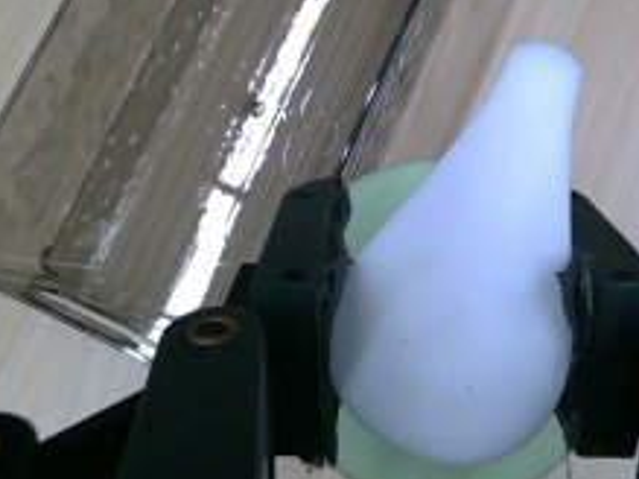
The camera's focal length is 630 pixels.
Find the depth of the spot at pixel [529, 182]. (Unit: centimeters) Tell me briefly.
The spot at pixel [529, 182] is at a depth of 9.1 centimeters.
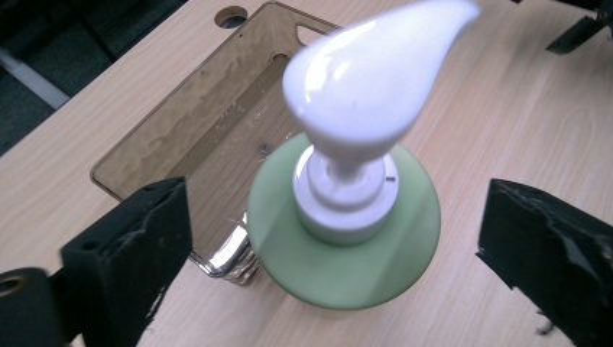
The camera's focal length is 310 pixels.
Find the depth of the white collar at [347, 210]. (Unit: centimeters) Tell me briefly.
The white collar at [347, 210] is at a depth of 10.2 centimeters.
